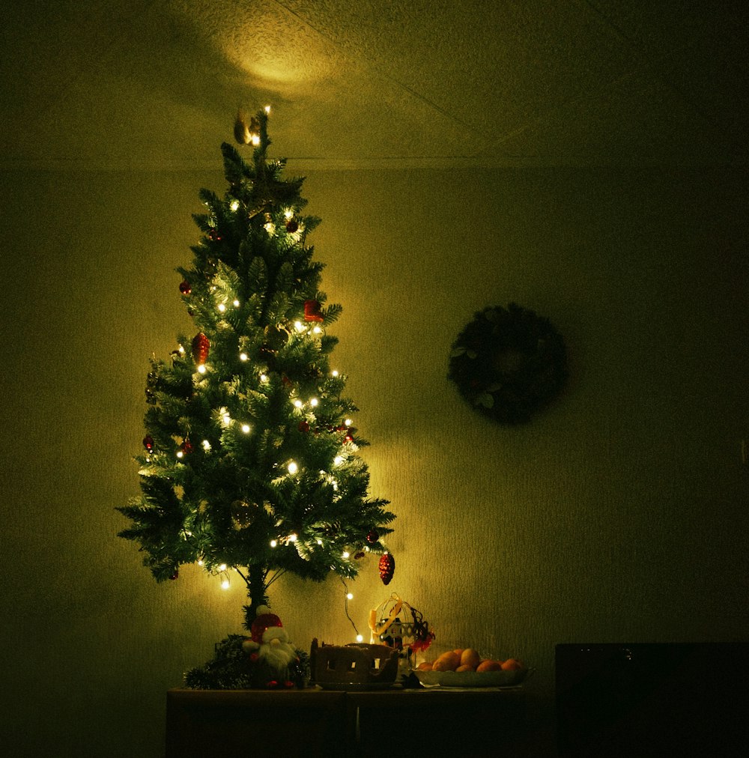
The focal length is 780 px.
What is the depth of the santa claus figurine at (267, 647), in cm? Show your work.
Edge pixels: (262, 605), (284, 688)
Real span ≈ 28.4 cm
Apparent span = √((284 - 262)² + (688 - 605)²) = 86 px
Depth = focal length · real span / apparent span = 780 · 28.4 / 86 = 257.6 cm
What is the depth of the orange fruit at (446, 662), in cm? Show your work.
Edge pixels: (433, 662), (460, 662)
Real span ≈ 10.0 cm
Apparent span = 460 - 433 = 27 px
Depth = focal length · real span / apparent span = 780 · 10.0 / 27 = 288.9 cm
